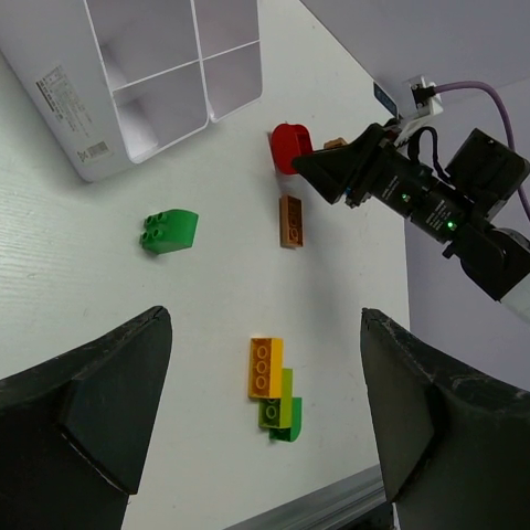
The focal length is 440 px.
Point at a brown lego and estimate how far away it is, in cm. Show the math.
Position in the image: (292, 209)
Edges: (290, 195), (292, 247)
Span in pixels = √((292 - 290)² + (247 - 195)²) = 52 px
True span ≈ 6.9 cm
Distance = focal length × true span / span in pixels = 440 × 6.9 / 52 = 58.4 cm
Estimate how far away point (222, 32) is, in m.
0.400
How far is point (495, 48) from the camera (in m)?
0.753
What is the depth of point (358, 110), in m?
0.771
